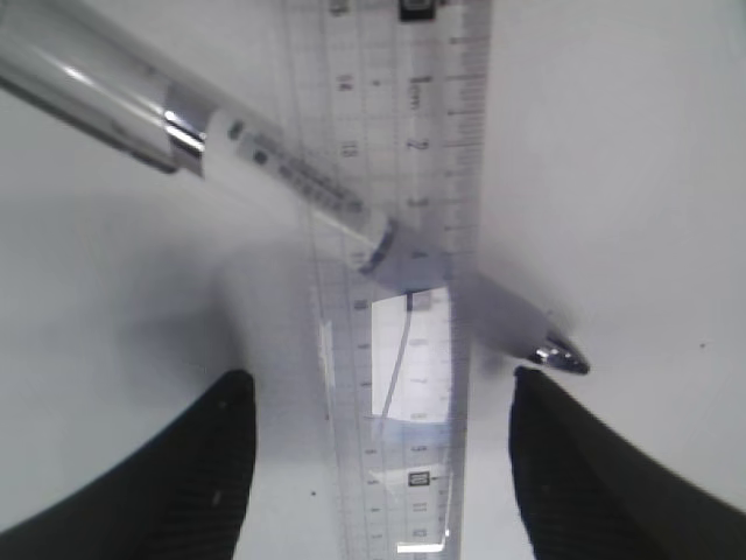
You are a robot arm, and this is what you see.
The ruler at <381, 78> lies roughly 2.6in from the fingertips.
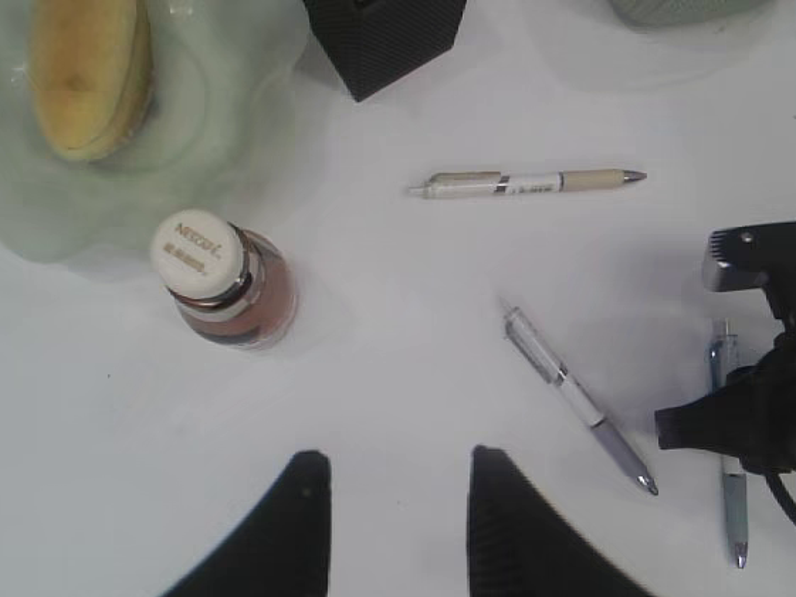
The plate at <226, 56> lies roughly 14.5in from the fingertips.
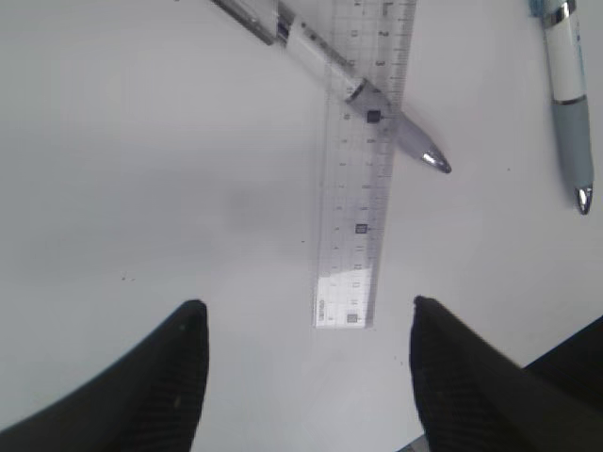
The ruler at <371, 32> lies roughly 4.6in from the fingertips.
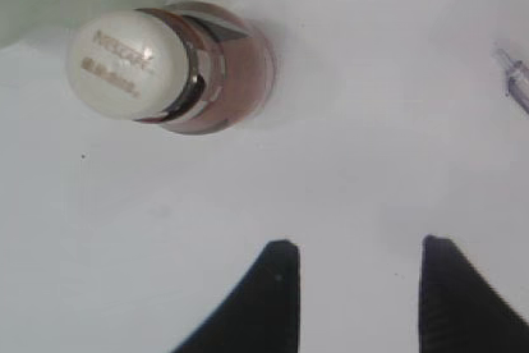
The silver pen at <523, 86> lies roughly 9.5in from the fingertips.
